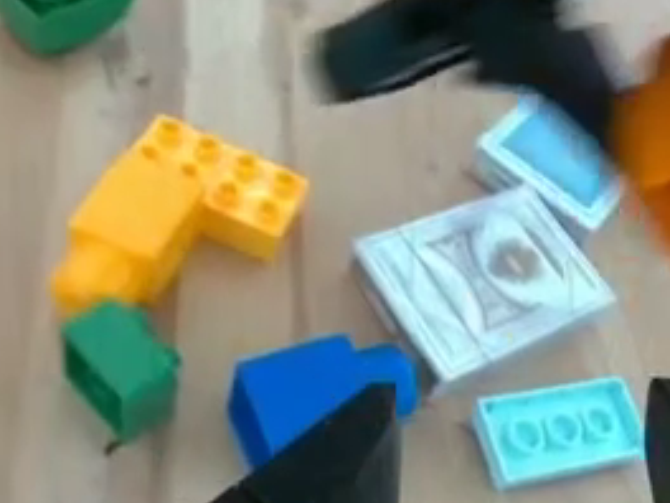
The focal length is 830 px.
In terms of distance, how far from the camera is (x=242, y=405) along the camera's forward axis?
0.862ft

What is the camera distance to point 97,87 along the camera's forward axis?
357 millimetres

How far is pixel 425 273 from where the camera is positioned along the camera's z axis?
311mm

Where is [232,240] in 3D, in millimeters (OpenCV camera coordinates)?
(-37, -4, 318)

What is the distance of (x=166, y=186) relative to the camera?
297 millimetres

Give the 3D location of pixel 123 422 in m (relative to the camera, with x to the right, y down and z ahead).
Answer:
(-0.063, 0.052, 0.259)

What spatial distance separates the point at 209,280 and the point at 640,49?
30.0cm

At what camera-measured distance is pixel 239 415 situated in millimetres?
269

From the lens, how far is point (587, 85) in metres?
0.212

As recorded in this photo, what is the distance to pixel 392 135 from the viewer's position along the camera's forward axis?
1.242ft

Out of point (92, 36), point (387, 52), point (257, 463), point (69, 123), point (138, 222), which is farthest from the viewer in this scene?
point (92, 36)

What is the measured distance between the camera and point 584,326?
13.24 inches

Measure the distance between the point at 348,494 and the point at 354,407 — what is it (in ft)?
0.073

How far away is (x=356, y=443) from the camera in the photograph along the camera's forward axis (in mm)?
84

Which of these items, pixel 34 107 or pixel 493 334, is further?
pixel 34 107

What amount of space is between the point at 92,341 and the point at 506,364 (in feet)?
0.495

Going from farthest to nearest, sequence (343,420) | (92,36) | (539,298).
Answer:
(92,36) → (539,298) → (343,420)

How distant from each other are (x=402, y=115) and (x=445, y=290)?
11.2 cm

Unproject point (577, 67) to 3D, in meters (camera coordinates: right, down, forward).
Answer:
(0.064, -0.049, 0.211)

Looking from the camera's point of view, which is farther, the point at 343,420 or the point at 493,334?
the point at 493,334

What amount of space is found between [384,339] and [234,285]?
0.195ft

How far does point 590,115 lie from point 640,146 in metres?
0.018
